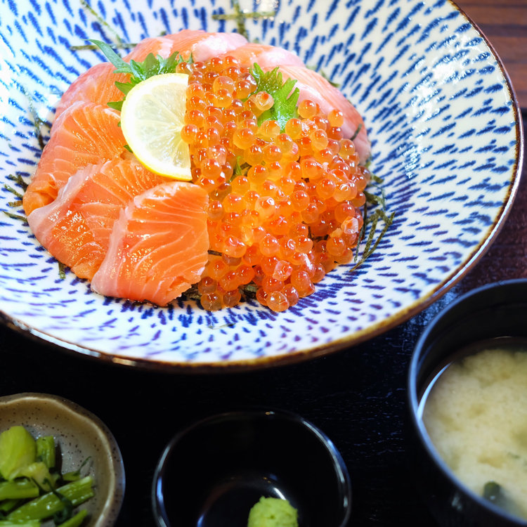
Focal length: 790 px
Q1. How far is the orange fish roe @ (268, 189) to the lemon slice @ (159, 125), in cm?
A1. 6.7 cm

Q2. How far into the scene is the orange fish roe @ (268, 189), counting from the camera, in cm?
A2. 37.9 cm

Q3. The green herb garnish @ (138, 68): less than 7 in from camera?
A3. No

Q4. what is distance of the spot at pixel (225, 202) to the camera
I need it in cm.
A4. 37.9 cm

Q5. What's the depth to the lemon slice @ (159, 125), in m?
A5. 0.397 m

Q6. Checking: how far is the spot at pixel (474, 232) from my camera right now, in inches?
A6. 14.2 in

